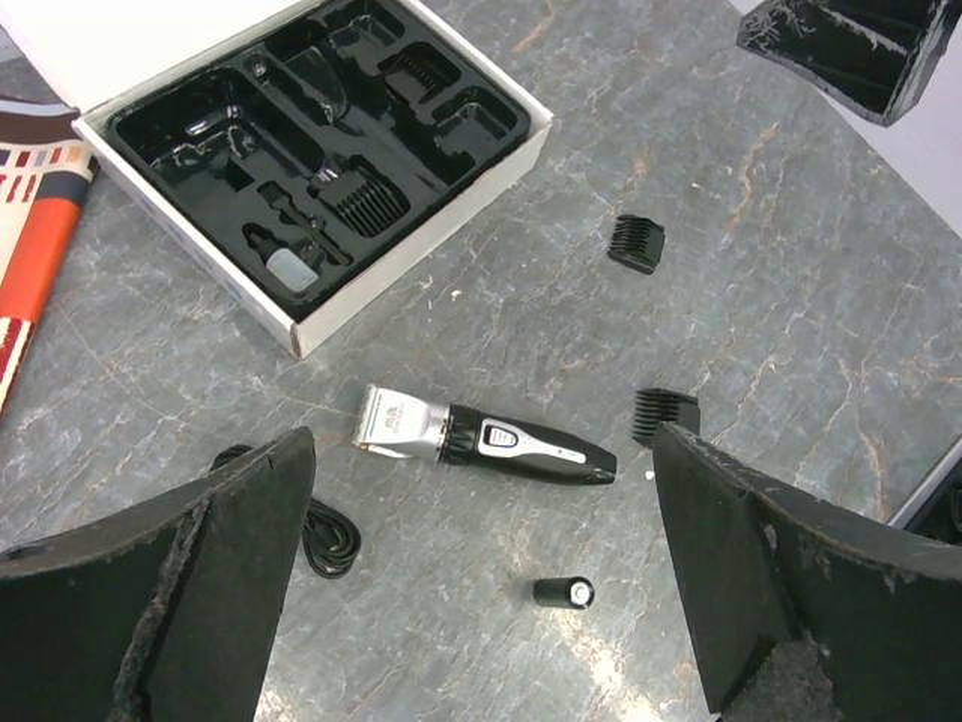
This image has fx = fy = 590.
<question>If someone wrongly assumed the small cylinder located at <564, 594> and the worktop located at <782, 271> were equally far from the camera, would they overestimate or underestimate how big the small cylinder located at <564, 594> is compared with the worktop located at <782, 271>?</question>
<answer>overestimate</answer>
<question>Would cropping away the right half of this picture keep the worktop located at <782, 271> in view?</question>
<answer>no</answer>
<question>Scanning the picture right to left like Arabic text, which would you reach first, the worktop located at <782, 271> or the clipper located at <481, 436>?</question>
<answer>the worktop</answer>
